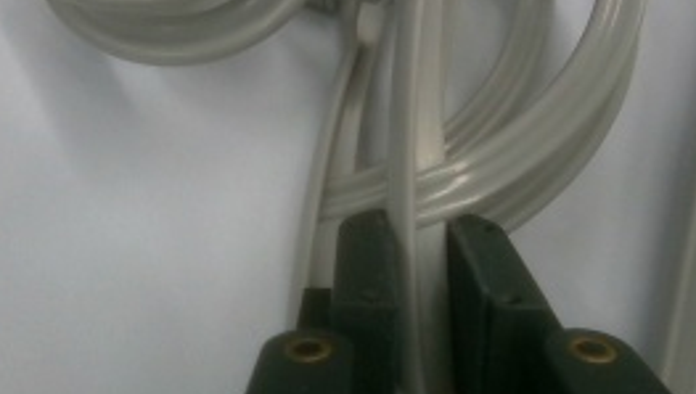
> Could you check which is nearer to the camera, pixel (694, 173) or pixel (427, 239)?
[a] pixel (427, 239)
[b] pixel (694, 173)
[a]
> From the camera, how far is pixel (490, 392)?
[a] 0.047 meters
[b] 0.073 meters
[b]
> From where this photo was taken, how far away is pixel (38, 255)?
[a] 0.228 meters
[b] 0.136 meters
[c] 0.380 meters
[b]
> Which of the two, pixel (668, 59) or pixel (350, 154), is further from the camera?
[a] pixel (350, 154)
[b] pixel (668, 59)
[b]
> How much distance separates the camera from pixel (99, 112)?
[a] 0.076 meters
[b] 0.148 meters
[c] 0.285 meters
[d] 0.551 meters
[b]
